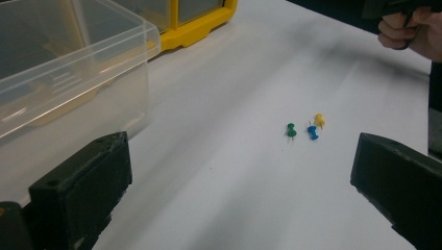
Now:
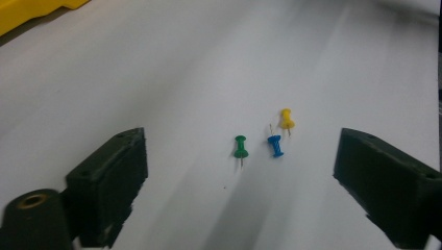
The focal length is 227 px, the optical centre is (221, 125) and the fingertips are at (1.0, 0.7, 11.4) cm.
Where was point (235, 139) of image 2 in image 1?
[287, 125]
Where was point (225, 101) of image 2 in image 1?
[280, 105]
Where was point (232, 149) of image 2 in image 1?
[286, 131]
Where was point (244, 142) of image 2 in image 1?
[293, 127]
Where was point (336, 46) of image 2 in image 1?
[350, 83]
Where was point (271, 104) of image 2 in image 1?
[309, 110]
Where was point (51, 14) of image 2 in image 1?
[173, 48]
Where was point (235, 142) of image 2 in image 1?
[288, 127]
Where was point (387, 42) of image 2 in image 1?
[387, 85]
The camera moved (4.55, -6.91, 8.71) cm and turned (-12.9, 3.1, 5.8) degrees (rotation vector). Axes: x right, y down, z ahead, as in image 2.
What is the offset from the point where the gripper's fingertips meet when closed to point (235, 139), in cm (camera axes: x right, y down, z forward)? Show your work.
Same point in image 1: (287, 125)
Lens distortion: small
With the camera's turn undone = (287, 125) rotated by (12.9, -3.1, -5.8) degrees = (273, 67)
Parallax in y = 67 - 139 = -72 px
Pixels from centre = 67 - 125 = -58 px
Depth = (focal length * move down - pixels from centre * move ahead) / parallax = (227 * (-6.91) - (-58) * 8.71) / (-72) = (-1568.57 - (-505.18)) / (-72) = -1063.39 / (-72) = 14.8 cm
Right of the camera = (x - centre x) * depth / focal length = (235 - 221) * 14.8 / 227 = 0.9 cm
Down from the camera = (y - centre y) * depth / focal length = (139 - 125) * 14.8 / 227 = 0.9 cm
From the fingertips = (right, down, depth) - fingertips = (0.9, 0.9, 14.8) - (1.0, 0.7, 11.4) = (-0.1, 0.2, 3.4) cm
Is that point where the fingertips would close? no
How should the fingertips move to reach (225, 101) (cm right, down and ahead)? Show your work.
Same point in image 1: (280, 105)
Lens distortion: small
With the camera's turn undone = (280, 105) rotated by (12.9, -3.1, -5.8) degrees = (265, 47)
Parallax in y = 47 - 101 = -54 px
Pixels from centre = 47 - 125 = -78 px
Depth = (focal length * move down - pixels from centre * move ahead) / parallax = (227 * (-6.91) - (-78) * 8.71) / (-54) = (-1568.57 - (-679.38)) / (-54) = -889.19 / (-54) = 16.5 cm
Right of the camera = (x - centre x) * depth / focal length = (225 - 221) * 16.5 / 227 = 0.3 cm
Down from the camera = (y - centre y) * depth / focal length = (101 - 125) * 16.5 / 227 = -1.7 cm
From the fingertips = (right, down, depth) - fingertips = (0.3, -1.7, 16.5) - (1.0, 0.7, 11.4) = (-0.7, -2.4, 5.1) cm
Is that point where the fingertips would close? no
